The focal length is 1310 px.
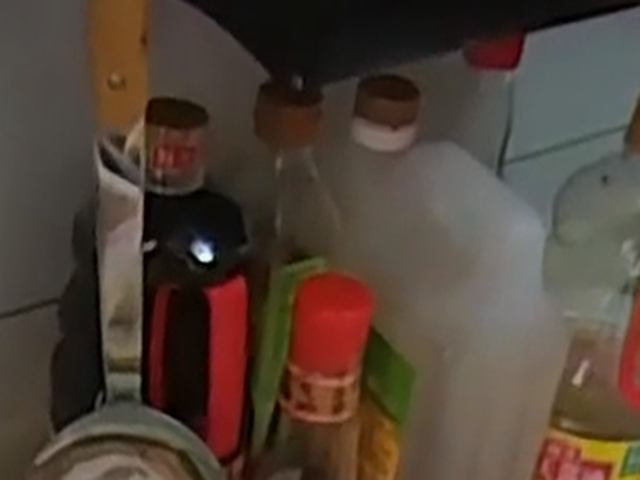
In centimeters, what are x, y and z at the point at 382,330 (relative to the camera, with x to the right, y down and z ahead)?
(2.9, 4.1, 60.2)

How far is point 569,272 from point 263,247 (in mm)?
187

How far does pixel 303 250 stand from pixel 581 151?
0.310m

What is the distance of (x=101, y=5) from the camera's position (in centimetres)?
41.0

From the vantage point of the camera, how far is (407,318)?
23.31 inches

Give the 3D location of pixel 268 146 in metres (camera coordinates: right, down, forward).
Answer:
(-0.024, -0.044, 0.619)

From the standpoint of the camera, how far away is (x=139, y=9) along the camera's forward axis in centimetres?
40.9

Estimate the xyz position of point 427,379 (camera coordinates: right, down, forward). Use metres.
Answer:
(0.049, 0.064, 0.599)

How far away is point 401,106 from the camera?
2.100 ft

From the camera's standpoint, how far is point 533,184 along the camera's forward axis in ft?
2.871

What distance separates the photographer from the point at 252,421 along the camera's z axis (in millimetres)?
634

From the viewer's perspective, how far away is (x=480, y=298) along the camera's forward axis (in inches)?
22.91

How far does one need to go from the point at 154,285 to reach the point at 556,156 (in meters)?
0.395

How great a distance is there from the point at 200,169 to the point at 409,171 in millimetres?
124

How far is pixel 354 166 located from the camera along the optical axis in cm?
64.4

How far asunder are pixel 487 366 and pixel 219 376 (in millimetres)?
122

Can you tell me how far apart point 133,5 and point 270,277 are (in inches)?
8.91

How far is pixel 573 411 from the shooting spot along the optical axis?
66.0 centimetres
